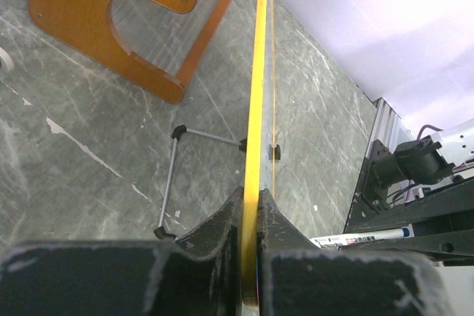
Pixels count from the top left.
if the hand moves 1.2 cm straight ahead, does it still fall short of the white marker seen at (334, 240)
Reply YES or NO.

YES

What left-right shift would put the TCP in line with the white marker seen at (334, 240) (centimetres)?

7.1 cm right

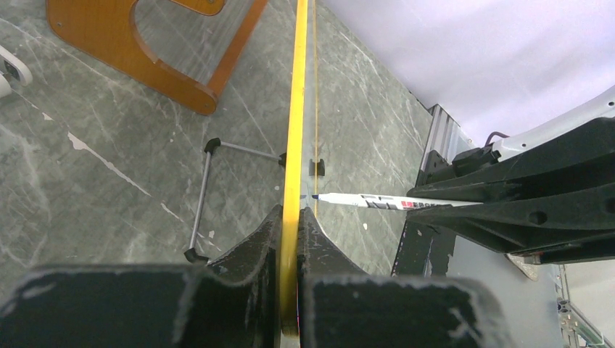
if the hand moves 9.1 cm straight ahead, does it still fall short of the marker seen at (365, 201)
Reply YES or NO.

NO

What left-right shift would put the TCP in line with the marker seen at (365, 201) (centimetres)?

4.9 cm right

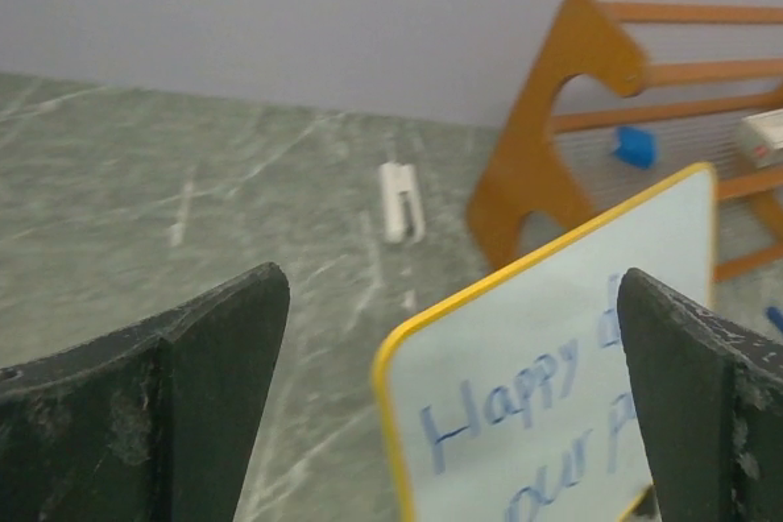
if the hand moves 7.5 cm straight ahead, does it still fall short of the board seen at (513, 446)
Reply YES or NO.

NO

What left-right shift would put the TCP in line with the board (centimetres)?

3.0 cm right

